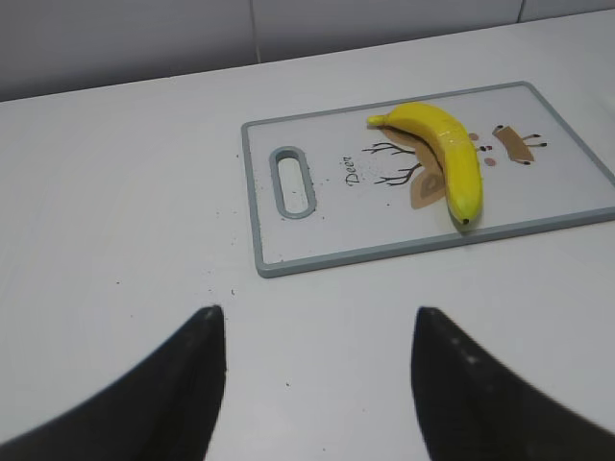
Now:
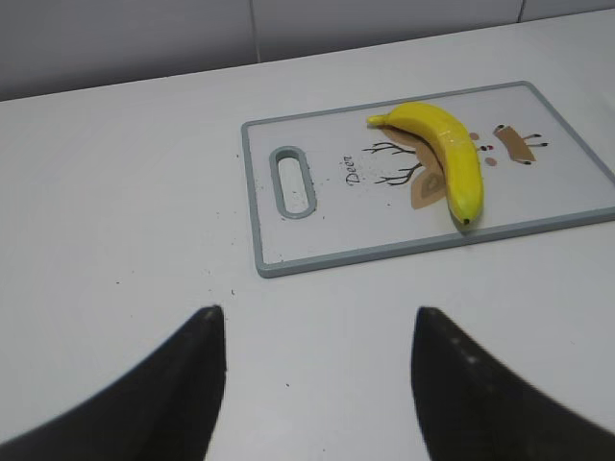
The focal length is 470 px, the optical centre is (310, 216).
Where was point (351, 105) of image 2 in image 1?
[351, 105]
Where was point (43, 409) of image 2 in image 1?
[44, 409]
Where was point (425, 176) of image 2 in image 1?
[424, 176]
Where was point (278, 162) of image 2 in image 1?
[278, 162]
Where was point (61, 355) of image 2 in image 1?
[61, 355]
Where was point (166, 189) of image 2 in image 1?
[167, 189]
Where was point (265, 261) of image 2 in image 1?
[265, 261]
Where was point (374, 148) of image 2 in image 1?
[373, 148]
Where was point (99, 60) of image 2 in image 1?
[100, 61]
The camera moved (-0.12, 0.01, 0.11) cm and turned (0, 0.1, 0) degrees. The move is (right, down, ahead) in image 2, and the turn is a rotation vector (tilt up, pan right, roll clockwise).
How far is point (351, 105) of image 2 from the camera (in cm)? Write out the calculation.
In image 1: (351, 105)
Lens distortion: small
Without the rotation = (351, 105) rotated by (0, -0.1, 0) degrees = (350, 105)
Disparity in x = 350 - 351 = -1 px, too small to triangulate
Estimated depth ≈ 58.8 cm
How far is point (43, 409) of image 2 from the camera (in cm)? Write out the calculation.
In image 1: (44, 409)
Lens distortion: small
Without the rotation = (44, 409) rotated by (0, -0.1, 0) degrees = (43, 409)
Disparity in x = 43 - 43 = 0 px, too small to triangulate
Estimated depth ≈ 35.4 cm
